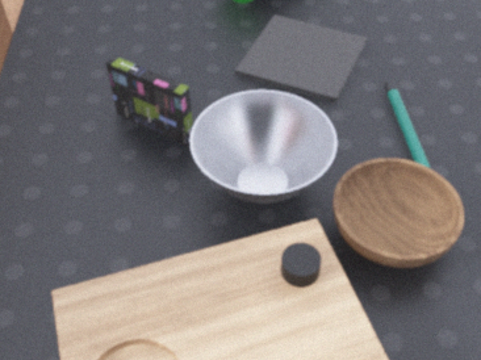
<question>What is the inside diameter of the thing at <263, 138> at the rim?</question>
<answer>roughly 0.10 metres</answer>
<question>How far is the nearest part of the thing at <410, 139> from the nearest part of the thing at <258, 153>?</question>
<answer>roughly 0.08 metres</answer>
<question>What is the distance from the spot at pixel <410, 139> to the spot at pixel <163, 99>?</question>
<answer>roughly 0.21 metres</answer>
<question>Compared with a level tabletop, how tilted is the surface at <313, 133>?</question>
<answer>roughly 59 degrees</answer>
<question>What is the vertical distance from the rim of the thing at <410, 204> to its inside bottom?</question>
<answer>roughly 0.03 metres</answer>
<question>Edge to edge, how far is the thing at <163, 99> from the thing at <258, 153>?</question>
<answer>roughly 0.02 metres</answer>
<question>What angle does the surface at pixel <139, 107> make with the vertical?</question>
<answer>roughly 0 degrees</answer>
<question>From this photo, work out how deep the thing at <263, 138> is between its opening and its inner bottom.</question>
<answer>roughly 0.05 metres</answer>
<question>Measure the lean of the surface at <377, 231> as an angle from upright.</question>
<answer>roughly 90 degrees</answer>
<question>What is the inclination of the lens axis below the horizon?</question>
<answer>roughly 49 degrees</answer>
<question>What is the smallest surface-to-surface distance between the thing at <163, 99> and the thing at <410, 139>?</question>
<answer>roughly 0.18 metres</answer>
